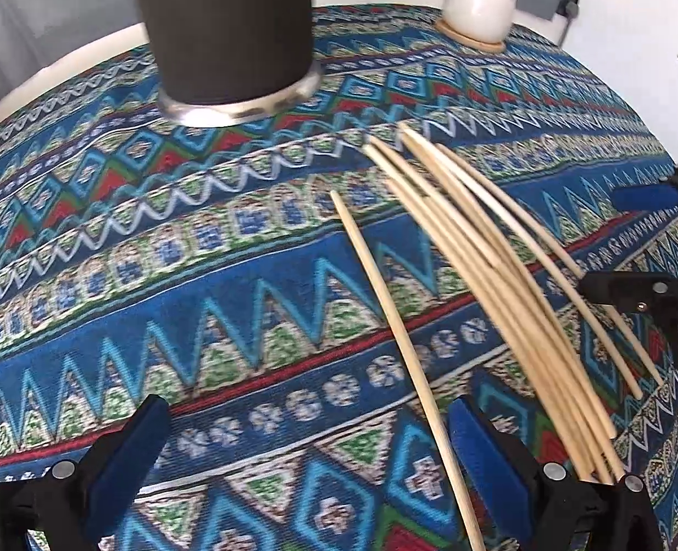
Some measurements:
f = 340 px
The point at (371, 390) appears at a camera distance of 116 mm.
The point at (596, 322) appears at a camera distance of 137 mm.
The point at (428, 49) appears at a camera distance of 245 mm.
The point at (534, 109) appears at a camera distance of 228 mm.
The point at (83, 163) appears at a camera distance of 162 mm.
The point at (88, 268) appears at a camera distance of 128 mm.
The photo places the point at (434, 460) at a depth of 104 mm.
